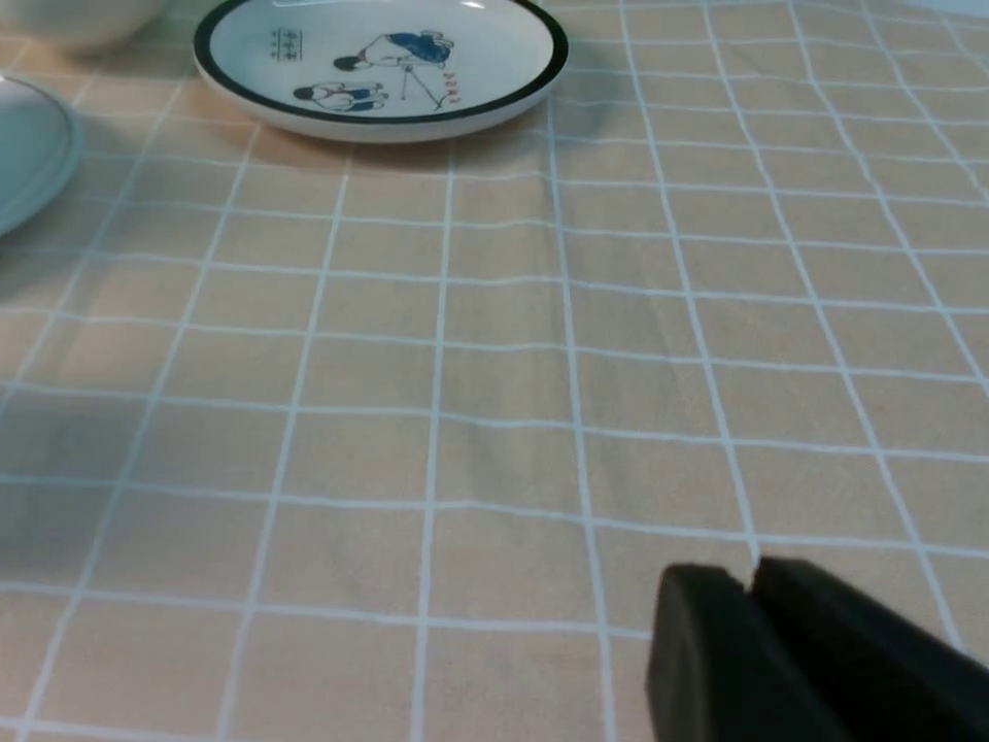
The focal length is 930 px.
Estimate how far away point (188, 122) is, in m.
0.462
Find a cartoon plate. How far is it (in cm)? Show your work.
Position in the image: (349, 70)
Opposite edges: (201, 71), (560, 71)
Span in the image = 560 - 201 = 359 px
Actual span ≈ 17.5 cm
Distance from the camera = focal length * actual span / span in the image = 930 * 17.5 / 359 = 45.3 cm
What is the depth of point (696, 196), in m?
0.422
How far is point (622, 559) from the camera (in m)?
0.274
